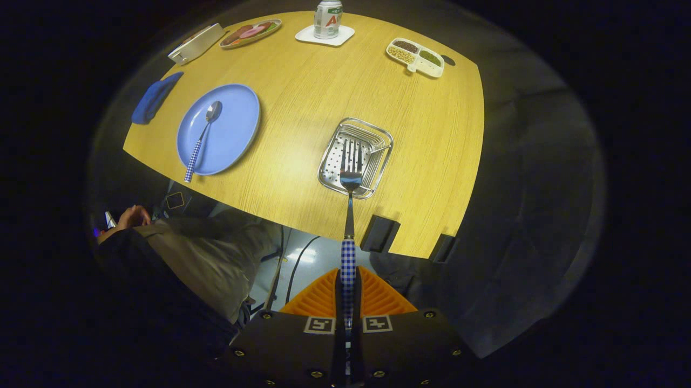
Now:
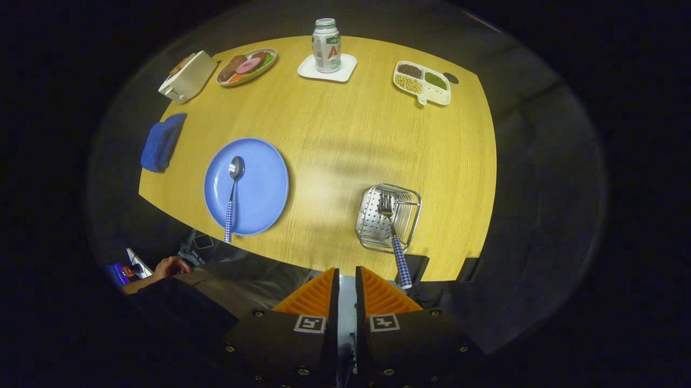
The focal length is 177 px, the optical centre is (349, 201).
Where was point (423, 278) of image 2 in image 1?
[392, 248]
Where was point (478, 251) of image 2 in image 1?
[455, 229]
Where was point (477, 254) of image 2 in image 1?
[453, 232]
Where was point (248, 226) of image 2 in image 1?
[210, 166]
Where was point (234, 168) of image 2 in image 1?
[211, 111]
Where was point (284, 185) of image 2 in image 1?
[253, 124]
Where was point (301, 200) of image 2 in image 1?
[269, 141]
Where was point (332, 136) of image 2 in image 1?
[313, 86]
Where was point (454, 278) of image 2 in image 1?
[427, 256]
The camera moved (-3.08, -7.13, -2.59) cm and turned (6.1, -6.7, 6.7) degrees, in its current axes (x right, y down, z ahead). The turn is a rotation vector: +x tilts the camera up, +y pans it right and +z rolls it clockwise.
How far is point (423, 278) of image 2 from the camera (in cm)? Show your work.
Match in image 1: (392, 248)
Lens distortion: too large to triangulate
Depth by eye ≈ 34.8 cm
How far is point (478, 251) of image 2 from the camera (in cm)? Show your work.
Match in image 1: (455, 229)
Lens distortion: too large to triangulate
Depth by eye ≈ 35.2 cm
